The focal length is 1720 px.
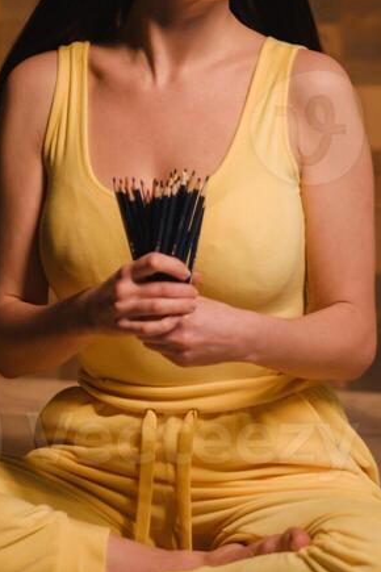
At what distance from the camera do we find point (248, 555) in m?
2.28

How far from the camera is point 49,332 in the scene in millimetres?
2317

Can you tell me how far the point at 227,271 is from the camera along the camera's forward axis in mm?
2336

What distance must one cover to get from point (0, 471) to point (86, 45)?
632mm

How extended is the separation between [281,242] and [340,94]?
0.24 meters

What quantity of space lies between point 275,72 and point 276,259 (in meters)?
0.28

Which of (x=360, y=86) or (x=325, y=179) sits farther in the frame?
(x=360, y=86)

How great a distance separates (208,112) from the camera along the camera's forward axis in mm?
2428

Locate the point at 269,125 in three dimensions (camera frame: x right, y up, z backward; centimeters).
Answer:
(11, 22, -241)

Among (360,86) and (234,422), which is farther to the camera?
(360,86)

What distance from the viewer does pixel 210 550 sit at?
2.40 meters

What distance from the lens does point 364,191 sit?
2.42 meters

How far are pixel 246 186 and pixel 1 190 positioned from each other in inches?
14.5

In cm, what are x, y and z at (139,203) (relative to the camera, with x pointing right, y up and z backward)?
(-7, 11, -225)

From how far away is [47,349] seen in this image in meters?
2.35

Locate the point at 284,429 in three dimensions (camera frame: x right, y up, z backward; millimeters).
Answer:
(130, -198, -2408)

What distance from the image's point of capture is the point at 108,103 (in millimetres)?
2469

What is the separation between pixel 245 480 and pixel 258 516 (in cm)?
7

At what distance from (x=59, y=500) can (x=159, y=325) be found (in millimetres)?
414

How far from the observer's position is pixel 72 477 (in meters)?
2.46
